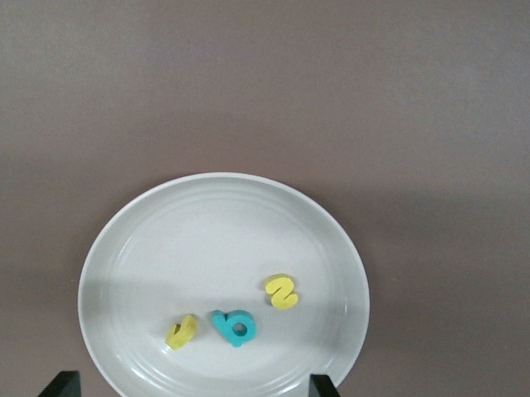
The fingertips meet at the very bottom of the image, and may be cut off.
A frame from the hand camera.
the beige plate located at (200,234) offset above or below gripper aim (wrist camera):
up 5 centimeters
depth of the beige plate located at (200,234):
27 centimeters
